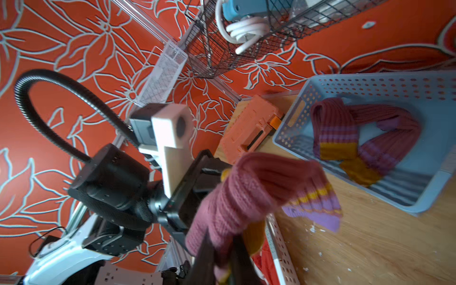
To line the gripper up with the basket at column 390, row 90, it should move 34 cm to the right and 2 cm up.
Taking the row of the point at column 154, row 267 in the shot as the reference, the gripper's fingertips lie above it.
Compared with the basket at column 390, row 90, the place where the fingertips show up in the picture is lower.
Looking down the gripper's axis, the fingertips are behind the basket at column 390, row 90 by 28 cm.
